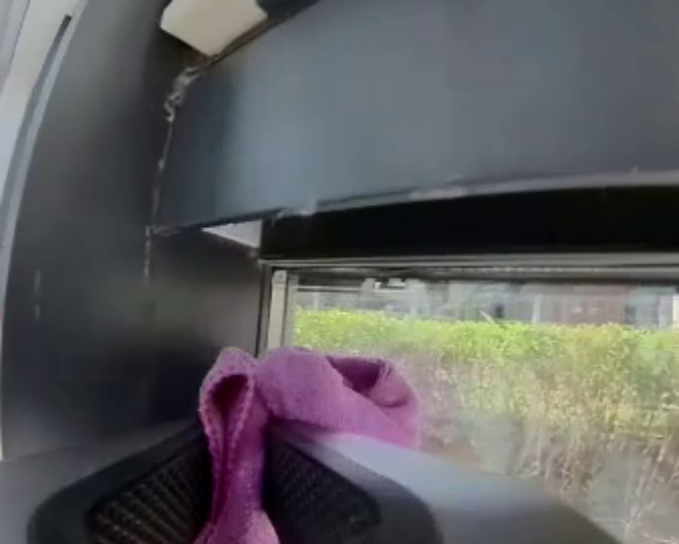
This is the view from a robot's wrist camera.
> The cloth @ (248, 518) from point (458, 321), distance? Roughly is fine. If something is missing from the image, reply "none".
approximately 12 cm
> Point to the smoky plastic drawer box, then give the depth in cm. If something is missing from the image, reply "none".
none
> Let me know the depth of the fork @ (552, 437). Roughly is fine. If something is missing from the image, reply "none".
none
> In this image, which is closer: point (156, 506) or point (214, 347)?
point (156, 506)
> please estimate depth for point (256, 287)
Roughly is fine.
approximately 16 cm
